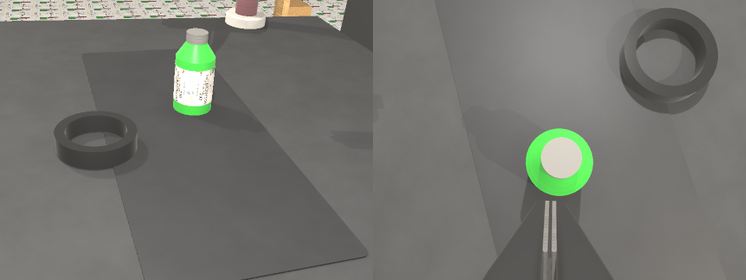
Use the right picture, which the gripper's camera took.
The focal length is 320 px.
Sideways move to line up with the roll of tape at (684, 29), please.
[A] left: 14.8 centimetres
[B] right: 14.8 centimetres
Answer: [B]
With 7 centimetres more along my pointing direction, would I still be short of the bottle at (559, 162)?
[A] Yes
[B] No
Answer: [A]
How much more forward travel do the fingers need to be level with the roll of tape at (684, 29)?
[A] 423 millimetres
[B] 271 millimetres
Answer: [B]
